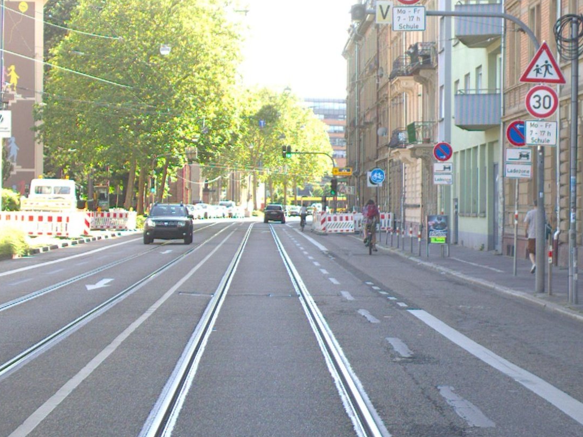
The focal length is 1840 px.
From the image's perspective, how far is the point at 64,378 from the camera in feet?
51.4

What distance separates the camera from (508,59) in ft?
198

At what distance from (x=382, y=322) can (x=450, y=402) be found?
10158 millimetres

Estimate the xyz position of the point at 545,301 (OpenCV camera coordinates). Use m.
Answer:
(4.23, 1.38, 30.54)

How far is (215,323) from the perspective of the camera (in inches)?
926

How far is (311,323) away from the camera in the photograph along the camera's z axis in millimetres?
23702

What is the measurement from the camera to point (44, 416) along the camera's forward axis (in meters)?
12.9

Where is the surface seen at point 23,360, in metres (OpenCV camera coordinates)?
(-2.56, 1.35, 17.59)

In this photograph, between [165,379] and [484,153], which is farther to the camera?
[484,153]

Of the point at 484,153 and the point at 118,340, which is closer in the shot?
the point at 118,340

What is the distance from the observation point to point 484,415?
13.4 metres

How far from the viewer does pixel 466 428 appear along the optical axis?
498 inches

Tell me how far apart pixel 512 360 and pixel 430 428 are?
6196 millimetres

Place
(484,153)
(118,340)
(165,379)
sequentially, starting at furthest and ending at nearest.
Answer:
(484,153)
(118,340)
(165,379)

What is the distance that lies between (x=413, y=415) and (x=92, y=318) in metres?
11.1

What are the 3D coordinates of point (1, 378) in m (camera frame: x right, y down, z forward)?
(-2.49, 1.37, 15.77)

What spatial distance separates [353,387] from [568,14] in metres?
32.9

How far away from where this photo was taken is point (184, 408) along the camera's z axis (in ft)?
45.5

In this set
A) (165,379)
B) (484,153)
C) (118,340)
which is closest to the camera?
(165,379)

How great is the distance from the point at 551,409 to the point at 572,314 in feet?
45.1

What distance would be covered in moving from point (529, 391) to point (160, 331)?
716cm

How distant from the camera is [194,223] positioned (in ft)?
234
